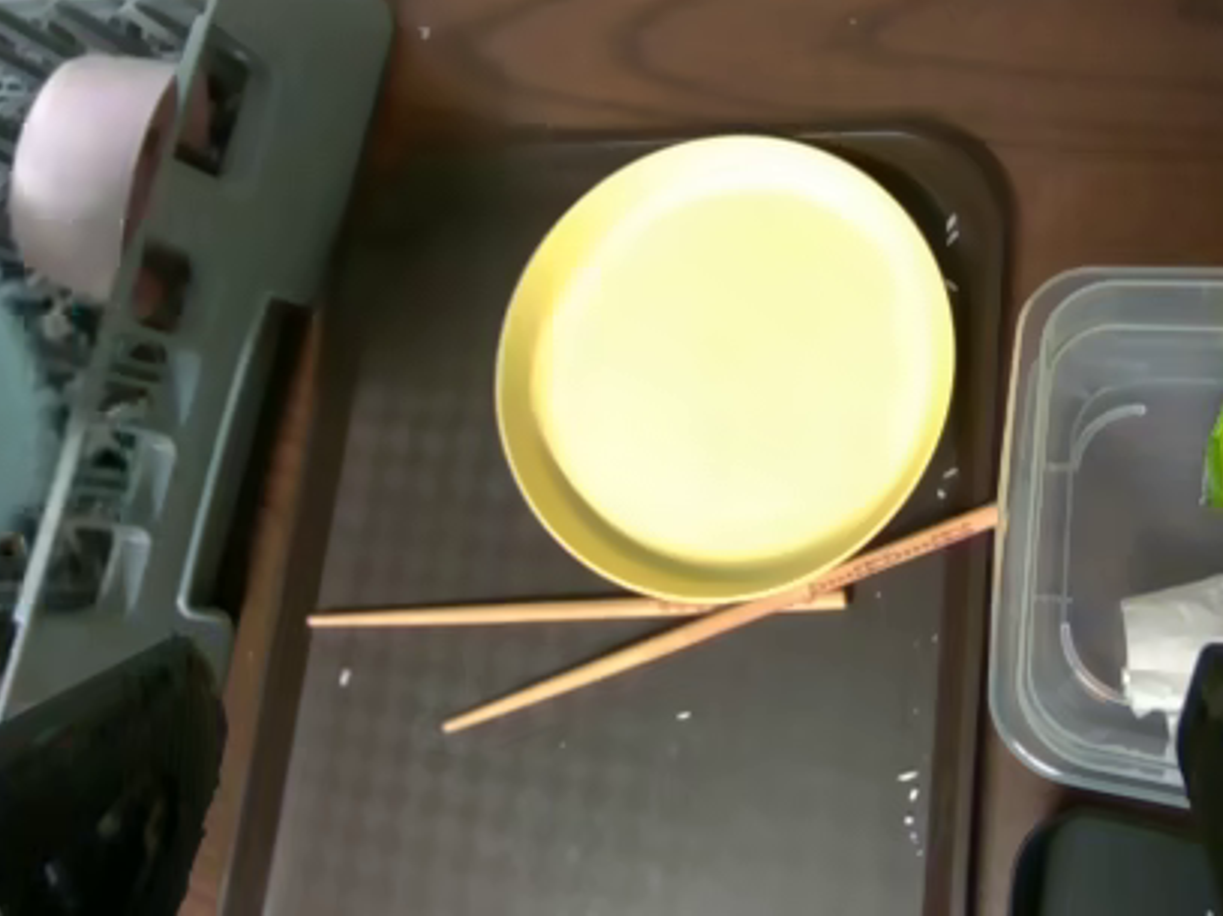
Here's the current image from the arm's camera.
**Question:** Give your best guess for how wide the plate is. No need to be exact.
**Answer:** 0.19 metres

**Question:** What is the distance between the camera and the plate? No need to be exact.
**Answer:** 0.39 metres

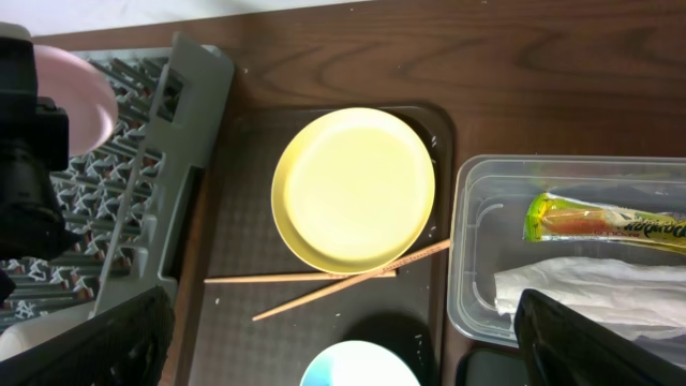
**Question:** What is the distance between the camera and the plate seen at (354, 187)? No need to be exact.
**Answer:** 0.39 metres

